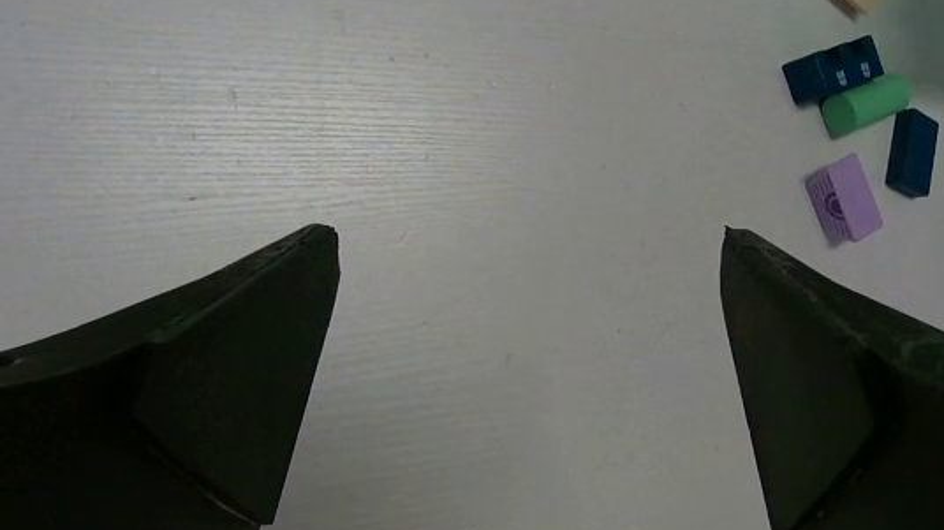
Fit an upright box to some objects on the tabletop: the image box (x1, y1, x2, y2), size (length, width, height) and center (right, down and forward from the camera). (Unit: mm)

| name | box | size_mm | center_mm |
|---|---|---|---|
| purple block | [807, 153, 882, 241] | [52, 32, 25] | [244, -42, 435] |
| dark blue block | [782, 35, 884, 106] | [61, 31, 30] | [243, -129, 433] |

